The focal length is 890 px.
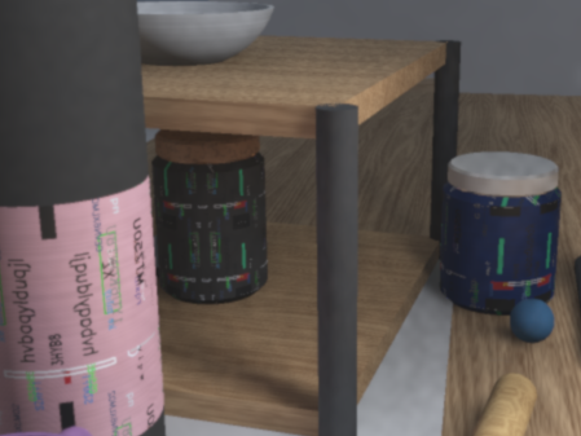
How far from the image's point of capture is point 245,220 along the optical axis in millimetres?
609

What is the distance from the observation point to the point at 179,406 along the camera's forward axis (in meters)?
0.507

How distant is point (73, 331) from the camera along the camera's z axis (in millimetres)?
382

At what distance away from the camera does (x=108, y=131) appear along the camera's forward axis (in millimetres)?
370

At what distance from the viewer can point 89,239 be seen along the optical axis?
1.230ft

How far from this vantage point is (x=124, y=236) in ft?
1.270

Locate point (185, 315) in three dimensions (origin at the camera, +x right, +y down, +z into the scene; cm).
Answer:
(-7.0, 6.5, 60.7)

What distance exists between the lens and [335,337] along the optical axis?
0.450 m

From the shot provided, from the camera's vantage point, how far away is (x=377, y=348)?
0.552m

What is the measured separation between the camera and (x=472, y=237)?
0.619 metres
